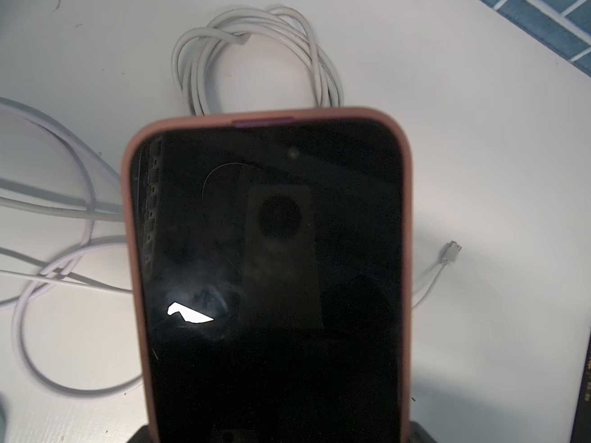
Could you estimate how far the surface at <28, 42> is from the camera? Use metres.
Roughly 0.196 metres from the viewpoint.
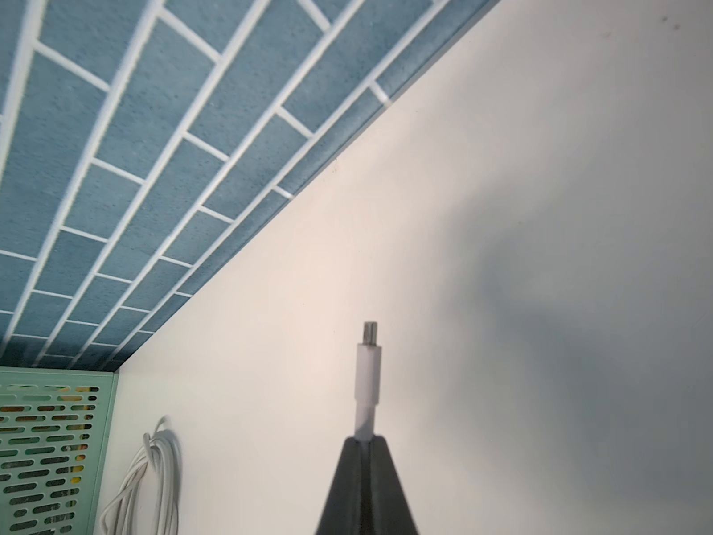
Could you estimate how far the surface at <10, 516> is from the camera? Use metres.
Roughly 0.328 metres from the viewpoint.
